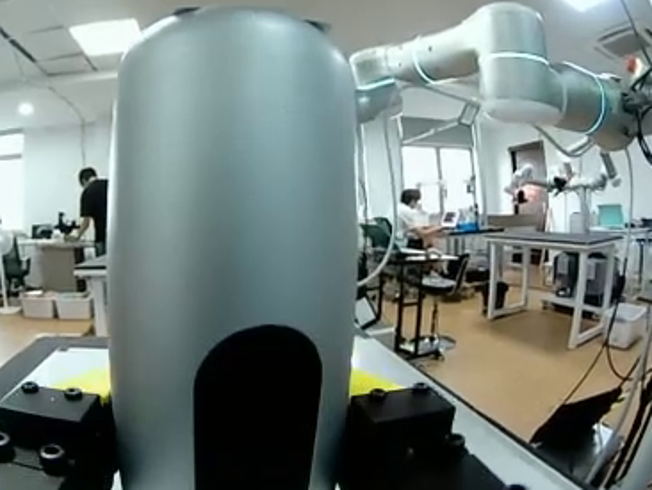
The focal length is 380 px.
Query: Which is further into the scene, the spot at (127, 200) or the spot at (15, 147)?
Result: The spot at (15, 147).
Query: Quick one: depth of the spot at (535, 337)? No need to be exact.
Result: About 9ft.
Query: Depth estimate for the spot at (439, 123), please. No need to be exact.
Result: About 17ft.
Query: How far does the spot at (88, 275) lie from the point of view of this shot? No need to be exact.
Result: About 5ft.
